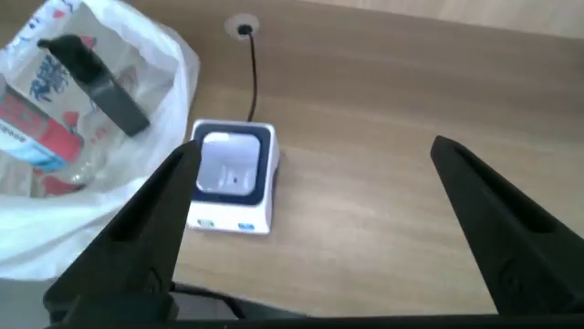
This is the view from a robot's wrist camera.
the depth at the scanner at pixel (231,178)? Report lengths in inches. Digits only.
12.5
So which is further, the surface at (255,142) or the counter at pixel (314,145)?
counter at pixel (314,145)
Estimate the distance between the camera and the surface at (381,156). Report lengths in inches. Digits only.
16.1
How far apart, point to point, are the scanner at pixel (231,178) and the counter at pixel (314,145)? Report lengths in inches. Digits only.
5.6
